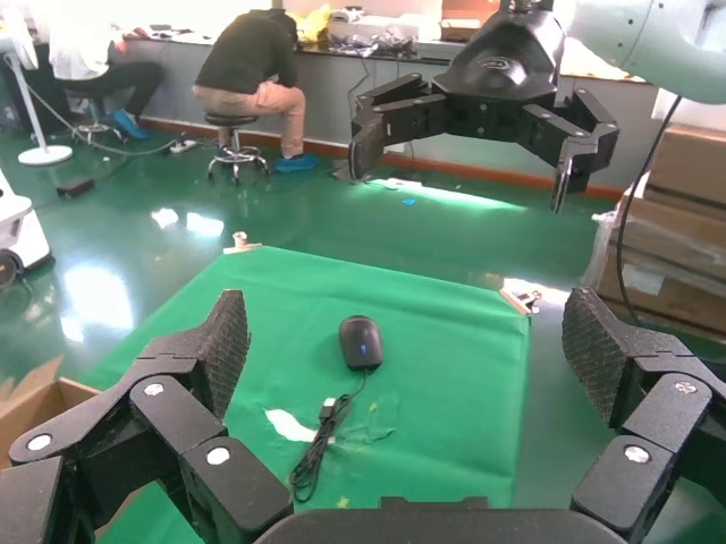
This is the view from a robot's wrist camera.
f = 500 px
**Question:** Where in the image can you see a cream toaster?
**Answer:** I can't answer that: there isn't a cream toaster in the photo.

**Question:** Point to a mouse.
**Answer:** (359,341)

